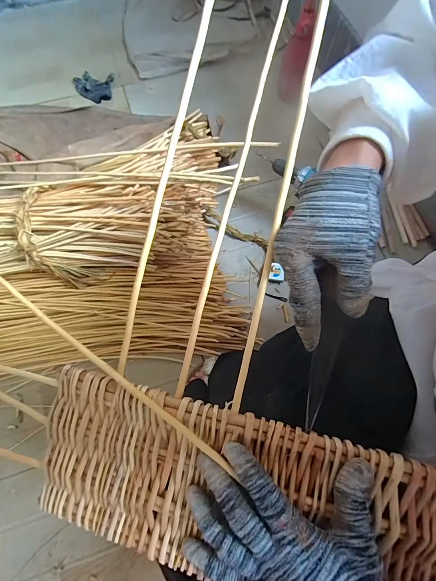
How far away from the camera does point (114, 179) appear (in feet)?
2.261

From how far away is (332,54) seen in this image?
97.4 centimetres

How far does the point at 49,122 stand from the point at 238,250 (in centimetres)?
90.0

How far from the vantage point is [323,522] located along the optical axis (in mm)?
223

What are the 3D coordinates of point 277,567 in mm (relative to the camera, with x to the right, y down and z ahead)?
(42, 192, 198)

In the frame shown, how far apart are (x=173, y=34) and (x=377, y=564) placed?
5.408 ft

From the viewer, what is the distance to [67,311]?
750 mm

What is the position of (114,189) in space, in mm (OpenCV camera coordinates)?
(-245, -239, 675)

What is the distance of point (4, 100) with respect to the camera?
1.171 metres

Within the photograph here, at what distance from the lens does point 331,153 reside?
9.03 inches

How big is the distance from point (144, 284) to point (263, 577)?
0.645 meters

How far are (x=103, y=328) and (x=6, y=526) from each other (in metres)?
0.490

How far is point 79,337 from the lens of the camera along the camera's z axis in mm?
761

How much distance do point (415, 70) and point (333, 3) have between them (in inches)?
45.90

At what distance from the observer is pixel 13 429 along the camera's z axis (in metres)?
0.719

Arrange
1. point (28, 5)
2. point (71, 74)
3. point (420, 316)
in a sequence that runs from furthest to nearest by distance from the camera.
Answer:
1. point (28, 5)
2. point (71, 74)
3. point (420, 316)

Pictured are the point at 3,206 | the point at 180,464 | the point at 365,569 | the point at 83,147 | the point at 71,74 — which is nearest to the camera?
the point at 365,569

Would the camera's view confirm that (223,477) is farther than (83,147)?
No

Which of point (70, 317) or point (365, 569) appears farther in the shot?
point (70, 317)

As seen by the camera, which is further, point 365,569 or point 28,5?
point 28,5

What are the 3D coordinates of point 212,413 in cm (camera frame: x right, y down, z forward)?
(-0.4, 10.1, 23.5)

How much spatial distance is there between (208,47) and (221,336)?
3.922 feet

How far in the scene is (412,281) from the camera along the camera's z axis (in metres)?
0.323
